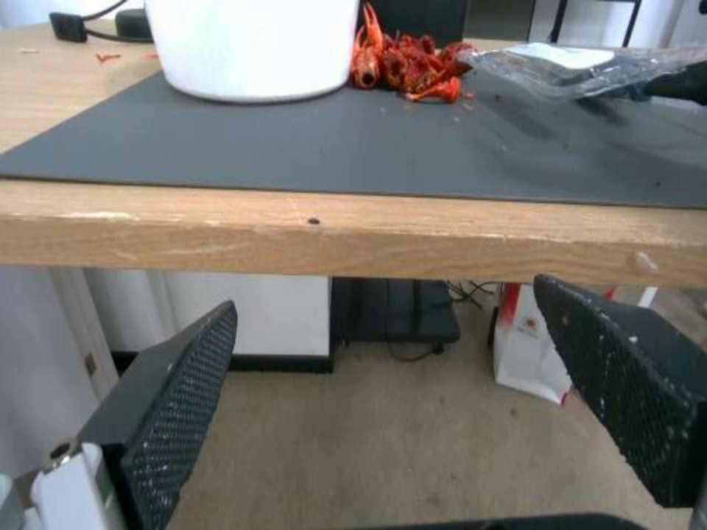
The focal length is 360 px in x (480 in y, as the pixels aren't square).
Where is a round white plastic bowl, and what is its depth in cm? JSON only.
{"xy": [227, 50], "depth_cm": 28.9}
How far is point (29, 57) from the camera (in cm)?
43.3
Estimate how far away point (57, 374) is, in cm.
85.8
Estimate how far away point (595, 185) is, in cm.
22.2
